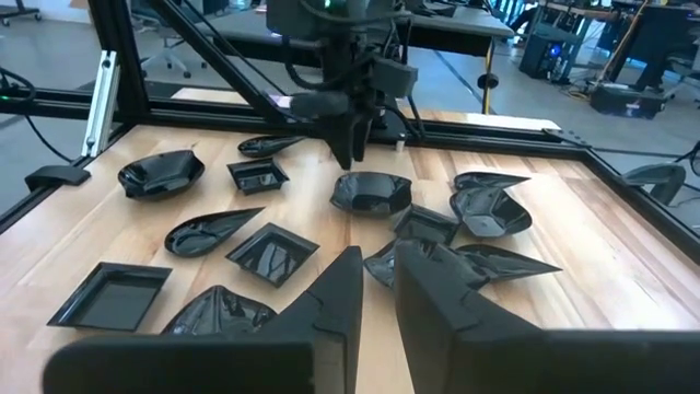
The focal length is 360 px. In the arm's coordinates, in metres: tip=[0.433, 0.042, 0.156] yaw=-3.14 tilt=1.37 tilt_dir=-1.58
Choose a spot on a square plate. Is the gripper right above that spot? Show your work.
Square plate: pixel (107, 304)
Spot straight below the gripper: below the image
Gap right in the image: about -0.184 m
Gap up in the image: about 0.104 m
Image right, in the arm's axes = (cos(yaw), sin(yaw)) = (cos(-3.14), sin(-3.14)) = (-1.000, -0.002)
Image up, in the arm's axes = (-sin(yaw), cos(yaw)) = (0.002, -1.000)
Move = gap right * image right + gap up * image up = -0.184 * (-1.000, -0.002) + 0.104 * (0.002, -1.000) = (0.184, -0.104) m
New position = tip + move = (0.433, 0.042) + (0.184, -0.104) = (0.617, -0.062) m
Distance to move = sqrt(0.184^2 + (-0.104)^2) = 0.211 m
Lined up (within 0.02 m)? 0.211 >= 0.02, so no
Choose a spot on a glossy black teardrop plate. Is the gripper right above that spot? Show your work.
Glossy black teardrop plate: pixel (202, 233)
Spot straight below the gripper: below the image
Gap right in the image: about -0.139 m
Gap up in the image: about 0.191 m
Image right, in the arm's axes = (cos(yaw), sin(yaw)) = (cos(-3.14), sin(-3.14)) = (-1.000, -0.002)
Image up, in the arm's axes = (-sin(yaw), cos(yaw)) = (0.002, -1.000)
Move = gap right * image right + gap up * image up = -0.139 * (-1.000, -0.002) + 0.191 * (0.002, -1.000) = (0.139, -0.191) m
New position = tip + move = (0.433, 0.042) + (0.139, -0.191) = (0.572, -0.149) m
Distance to move = sqrt(0.139^2 + (-0.191)^2) = 0.236 m
Lined up (within 0.02 m)? 0.236 >= 0.02, so no
